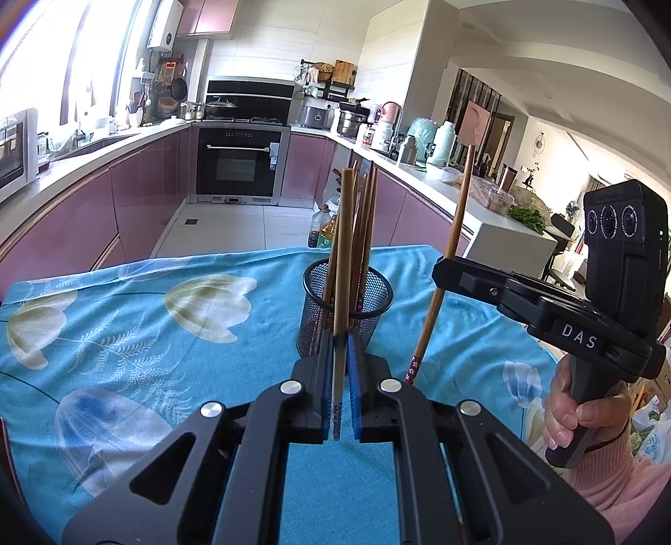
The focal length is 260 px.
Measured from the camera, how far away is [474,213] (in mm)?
720

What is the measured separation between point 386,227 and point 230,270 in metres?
0.95

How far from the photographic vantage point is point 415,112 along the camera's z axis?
1566mm

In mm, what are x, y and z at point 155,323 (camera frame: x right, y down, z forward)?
(-226, 66, 257)

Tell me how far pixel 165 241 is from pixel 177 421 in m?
1.83

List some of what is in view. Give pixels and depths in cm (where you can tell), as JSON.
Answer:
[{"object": "black mesh holder", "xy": [348, 302]}, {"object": "blue flowered cloth", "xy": [167, 336], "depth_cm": 25.1}, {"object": "oven", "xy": [239, 164], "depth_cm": 209.8}]

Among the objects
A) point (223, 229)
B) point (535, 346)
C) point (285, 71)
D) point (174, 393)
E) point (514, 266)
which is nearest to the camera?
point (174, 393)

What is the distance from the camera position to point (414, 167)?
1.24 meters

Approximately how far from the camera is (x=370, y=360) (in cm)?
10.0

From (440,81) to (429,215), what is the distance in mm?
1394

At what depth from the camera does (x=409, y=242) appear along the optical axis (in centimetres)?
102.7

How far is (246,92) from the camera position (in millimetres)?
2019

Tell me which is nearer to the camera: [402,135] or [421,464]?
[421,464]

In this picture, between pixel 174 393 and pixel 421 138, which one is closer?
pixel 174 393

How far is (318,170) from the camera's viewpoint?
2.35 m

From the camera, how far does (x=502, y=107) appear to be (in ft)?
10.03

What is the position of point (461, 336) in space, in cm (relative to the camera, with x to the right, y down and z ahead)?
(19.1, 10.2, 36.2)

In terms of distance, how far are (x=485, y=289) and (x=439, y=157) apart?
152.9cm
